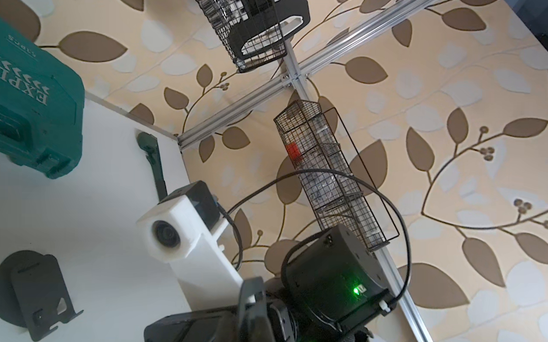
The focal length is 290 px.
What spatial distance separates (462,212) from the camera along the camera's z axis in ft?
2.421

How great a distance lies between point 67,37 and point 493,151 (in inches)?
36.74

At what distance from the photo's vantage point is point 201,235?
0.633ft

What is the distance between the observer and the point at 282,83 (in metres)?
0.886

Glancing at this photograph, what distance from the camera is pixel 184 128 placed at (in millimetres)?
914

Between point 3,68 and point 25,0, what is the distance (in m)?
0.127

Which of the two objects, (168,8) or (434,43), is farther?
(434,43)

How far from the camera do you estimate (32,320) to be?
0.303m

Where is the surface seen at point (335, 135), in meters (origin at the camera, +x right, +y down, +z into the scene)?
(0.166, -0.095, 0.843)

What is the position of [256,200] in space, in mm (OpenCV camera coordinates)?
(-57, 83, 880)

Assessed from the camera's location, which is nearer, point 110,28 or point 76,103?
point 76,103

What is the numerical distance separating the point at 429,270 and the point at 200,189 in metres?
0.696

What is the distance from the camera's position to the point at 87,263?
415 millimetres

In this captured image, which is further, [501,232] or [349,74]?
[349,74]

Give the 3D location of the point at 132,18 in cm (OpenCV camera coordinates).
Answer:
(-26.2, -26.4, 51.1)

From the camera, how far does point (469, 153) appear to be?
2.476 ft

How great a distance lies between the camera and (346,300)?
0.246m

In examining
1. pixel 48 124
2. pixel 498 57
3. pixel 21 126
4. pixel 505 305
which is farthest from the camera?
pixel 498 57

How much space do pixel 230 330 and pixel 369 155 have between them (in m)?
0.777

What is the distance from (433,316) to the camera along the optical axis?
0.716 m

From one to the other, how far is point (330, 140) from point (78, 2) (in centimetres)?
62.1

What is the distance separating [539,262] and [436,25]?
580 millimetres

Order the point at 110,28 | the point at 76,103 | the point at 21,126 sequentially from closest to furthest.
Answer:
1. the point at 21,126
2. the point at 76,103
3. the point at 110,28
